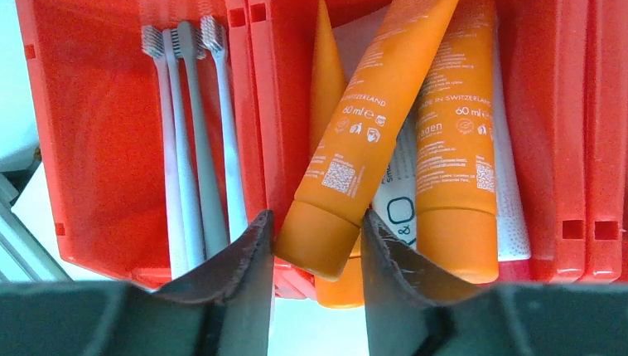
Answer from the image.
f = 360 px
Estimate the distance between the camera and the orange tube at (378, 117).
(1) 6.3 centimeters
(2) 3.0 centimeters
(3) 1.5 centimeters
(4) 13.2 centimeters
(4)
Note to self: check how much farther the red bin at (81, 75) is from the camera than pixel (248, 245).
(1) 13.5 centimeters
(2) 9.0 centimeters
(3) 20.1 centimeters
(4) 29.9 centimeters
(2)
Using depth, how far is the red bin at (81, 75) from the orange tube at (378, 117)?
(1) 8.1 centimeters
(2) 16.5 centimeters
(2)
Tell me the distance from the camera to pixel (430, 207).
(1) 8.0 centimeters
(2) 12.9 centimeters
(2)
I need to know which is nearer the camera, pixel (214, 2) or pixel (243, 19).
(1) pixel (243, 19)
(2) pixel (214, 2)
(1)
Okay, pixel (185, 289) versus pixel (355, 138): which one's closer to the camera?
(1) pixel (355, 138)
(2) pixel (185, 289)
(2)
